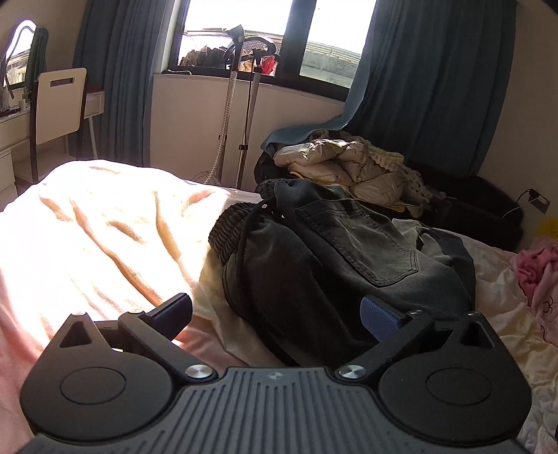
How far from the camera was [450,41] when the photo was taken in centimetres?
103.4

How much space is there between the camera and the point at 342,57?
137.1cm

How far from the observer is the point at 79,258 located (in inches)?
11.21

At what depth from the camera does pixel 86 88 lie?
2.945ft

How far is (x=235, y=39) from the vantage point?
989 mm

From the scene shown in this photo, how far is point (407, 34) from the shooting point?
1.06 m

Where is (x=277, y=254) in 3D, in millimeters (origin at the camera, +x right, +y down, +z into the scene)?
(2, 22, 267)

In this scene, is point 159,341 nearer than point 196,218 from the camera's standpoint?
Yes

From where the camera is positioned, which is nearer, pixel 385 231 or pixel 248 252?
pixel 248 252

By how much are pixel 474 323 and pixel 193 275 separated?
0.998ft

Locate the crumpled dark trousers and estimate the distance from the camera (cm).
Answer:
(334, 265), 26.4 cm

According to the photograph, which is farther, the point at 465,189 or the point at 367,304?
the point at 465,189

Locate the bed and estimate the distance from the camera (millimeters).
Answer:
(91, 223), 332 millimeters

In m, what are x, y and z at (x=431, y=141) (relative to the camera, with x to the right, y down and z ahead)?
(1.050, -0.610, 1.450)

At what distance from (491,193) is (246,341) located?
1.82 meters

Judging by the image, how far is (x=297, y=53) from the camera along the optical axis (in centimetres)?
138.8

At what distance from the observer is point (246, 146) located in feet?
4.13

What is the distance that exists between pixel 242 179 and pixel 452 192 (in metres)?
1.46

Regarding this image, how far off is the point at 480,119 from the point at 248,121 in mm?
1630
